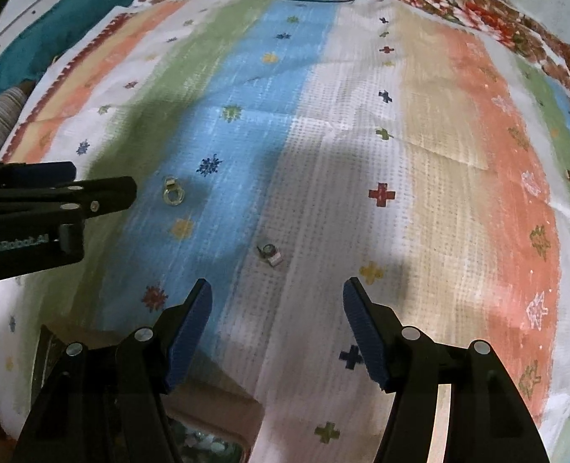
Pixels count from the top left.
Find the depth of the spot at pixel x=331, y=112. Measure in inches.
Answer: 8.5 in.
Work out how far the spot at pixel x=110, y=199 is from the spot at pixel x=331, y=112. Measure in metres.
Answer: 0.193 m.
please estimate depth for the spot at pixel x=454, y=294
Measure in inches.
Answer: 6.1 in.
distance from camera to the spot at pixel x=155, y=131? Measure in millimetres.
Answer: 227 mm.
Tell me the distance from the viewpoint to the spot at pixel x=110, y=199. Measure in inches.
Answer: 4.1 in.
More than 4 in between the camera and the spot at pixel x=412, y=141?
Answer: Yes.
